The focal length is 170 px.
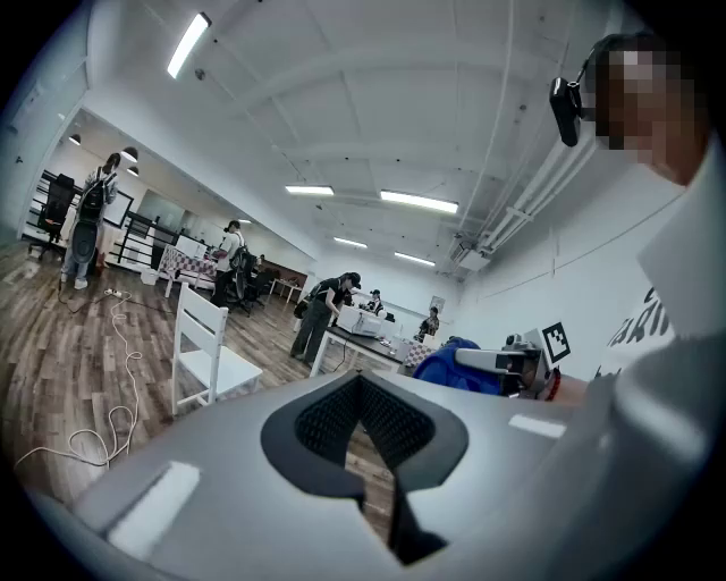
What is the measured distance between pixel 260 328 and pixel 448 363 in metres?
3.271

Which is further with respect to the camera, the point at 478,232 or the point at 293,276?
the point at 293,276

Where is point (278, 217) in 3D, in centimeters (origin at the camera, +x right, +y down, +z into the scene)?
(-236.4, -209.5, 466.5)

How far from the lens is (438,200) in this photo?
2185 millimetres

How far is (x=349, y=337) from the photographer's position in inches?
62.77

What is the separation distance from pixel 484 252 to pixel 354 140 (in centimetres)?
340.2

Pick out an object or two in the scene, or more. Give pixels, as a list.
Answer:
- chair (204, 354)

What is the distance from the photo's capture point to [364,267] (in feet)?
20.304

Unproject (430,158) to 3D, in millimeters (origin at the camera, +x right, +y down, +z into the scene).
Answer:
(1204, -2139, 2327)

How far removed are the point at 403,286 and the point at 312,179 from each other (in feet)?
14.214

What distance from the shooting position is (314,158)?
317.2cm

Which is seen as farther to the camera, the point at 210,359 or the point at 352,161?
the point at 352,161

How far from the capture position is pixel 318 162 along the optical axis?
3.279 metres

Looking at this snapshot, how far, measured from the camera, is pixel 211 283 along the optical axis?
11.511 feet

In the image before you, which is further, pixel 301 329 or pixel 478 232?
pixel 478 232

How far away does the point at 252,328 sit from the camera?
264.3 centimetres

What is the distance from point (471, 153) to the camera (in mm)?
1913

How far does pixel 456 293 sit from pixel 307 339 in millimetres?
5192
